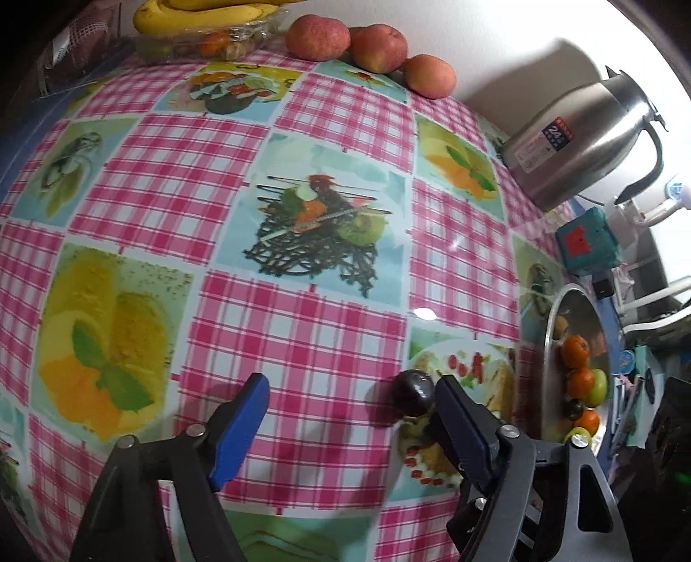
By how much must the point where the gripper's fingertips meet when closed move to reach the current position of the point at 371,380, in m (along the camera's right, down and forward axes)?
(0.012, 0.008, 0.014)

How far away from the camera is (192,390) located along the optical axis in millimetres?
111

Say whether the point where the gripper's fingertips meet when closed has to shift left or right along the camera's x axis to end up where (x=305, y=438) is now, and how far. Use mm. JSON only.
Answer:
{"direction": "left", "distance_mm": 23}

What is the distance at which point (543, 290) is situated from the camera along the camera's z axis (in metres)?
0.232

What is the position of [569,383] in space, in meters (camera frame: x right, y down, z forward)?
(0.235, 0.084, 0.202)

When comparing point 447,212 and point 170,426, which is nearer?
point 170,426

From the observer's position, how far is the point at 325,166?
0.170 m

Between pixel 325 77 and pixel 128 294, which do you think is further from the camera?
pixel 325 77

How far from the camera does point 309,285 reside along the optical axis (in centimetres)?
14.6

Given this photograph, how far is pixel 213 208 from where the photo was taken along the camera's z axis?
13.7 cm

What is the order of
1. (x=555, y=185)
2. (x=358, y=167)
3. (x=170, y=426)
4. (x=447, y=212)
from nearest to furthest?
(x=170, y=426) → (x=358, y=167) → (x=447, y=212) → (x=555, y=185)

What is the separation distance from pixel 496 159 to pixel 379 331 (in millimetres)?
299

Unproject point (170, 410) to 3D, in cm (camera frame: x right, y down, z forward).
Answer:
(-9.0, 5.3, 10.3)

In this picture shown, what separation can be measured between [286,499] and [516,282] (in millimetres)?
249

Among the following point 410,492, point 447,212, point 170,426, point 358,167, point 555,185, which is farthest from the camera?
point 555,185

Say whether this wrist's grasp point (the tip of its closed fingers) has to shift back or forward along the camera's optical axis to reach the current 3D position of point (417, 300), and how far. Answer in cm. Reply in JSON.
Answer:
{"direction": "forward", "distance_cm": 3.7}

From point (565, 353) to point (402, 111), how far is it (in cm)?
30.7

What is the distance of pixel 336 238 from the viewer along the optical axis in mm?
159

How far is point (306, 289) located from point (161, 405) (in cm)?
10.2

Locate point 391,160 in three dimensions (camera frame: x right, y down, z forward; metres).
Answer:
(0.034, -0.119, 0.194)

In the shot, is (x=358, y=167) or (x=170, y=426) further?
(x=358, y=167)

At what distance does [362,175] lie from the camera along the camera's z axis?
0.180m

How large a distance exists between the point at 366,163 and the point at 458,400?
174mm

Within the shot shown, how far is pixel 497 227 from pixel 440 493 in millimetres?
235

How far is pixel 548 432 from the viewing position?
7.48 inches

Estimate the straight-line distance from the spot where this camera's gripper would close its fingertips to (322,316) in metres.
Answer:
0.035

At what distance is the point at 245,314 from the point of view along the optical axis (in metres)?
0.130
